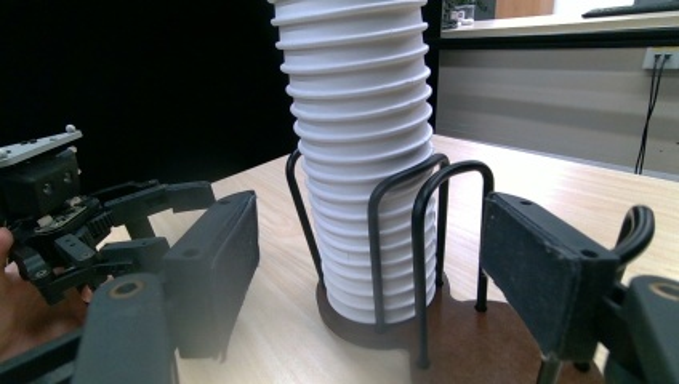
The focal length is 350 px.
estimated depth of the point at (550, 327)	70 mm
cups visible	Yes
